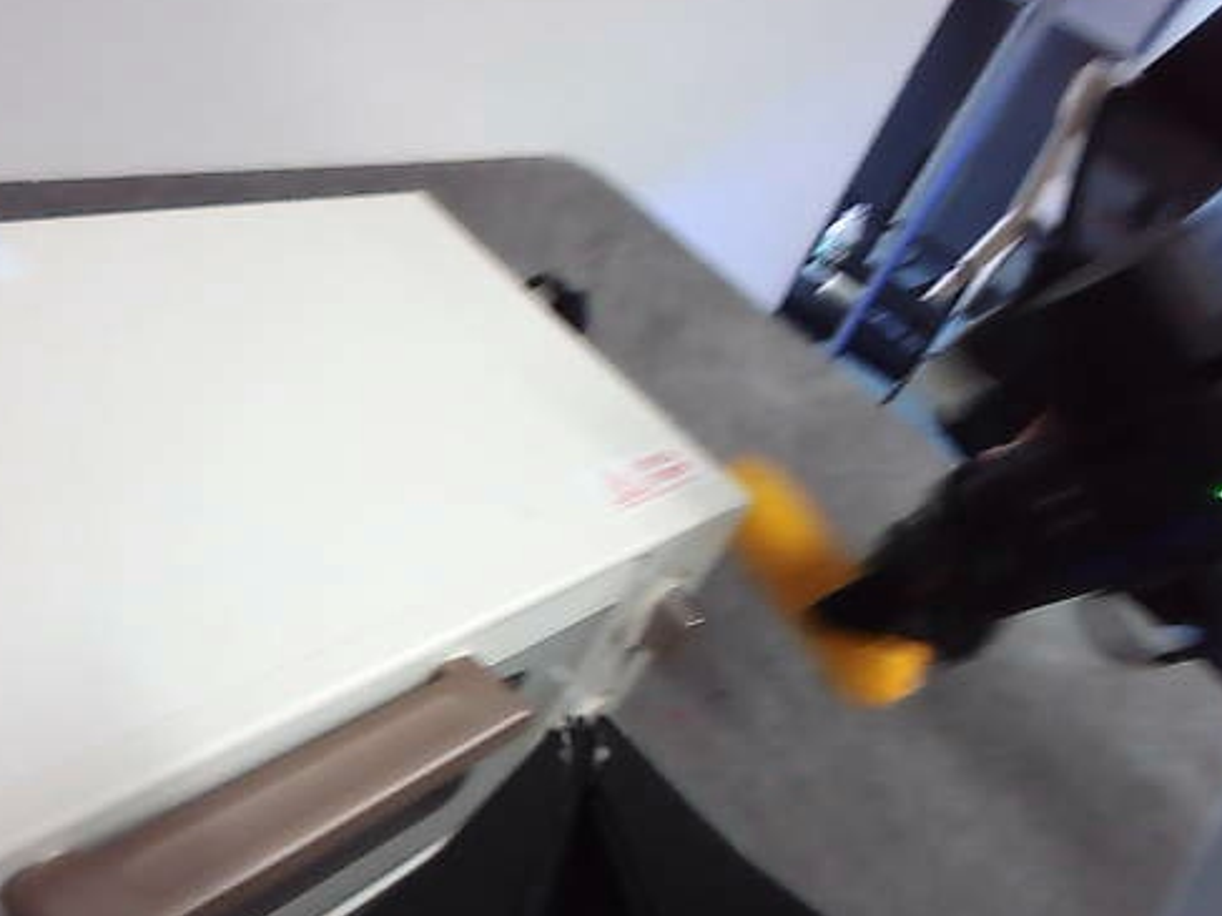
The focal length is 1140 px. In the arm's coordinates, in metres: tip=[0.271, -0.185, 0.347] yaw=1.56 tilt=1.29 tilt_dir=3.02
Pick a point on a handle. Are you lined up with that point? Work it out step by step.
Handle: pixel (264, 814)
Spot straight below the gripper: below the image
Offset right in the image ≈ -0.029 m
Offset up in the image ≈ 0.089 m
Image right, in the arm's axes = (cos(yaw), sin(yaw)) = (cos(1.56), sin(1.56)) = (0.011, 1.000)
Image up, in the arm's axes = (-sin(yaw), cos(yaw)) = (-1.000, 0.011)
Move = offset right × image right + offset up × image up = -0.029 × (0.011, 1.000) + 0.089 × (-1.000, 0.011) = (-0.089, -0.028) m
New position = tip + move = (0.271, -0.185) + (-0.089, -0.028) = (0.182, -0.213) m
Length of the move = √((-0.089)² + (-0.028)²) = 0.093 m
Lined up (within 0.02 m)? 0.093 ≥ 0.02, so no
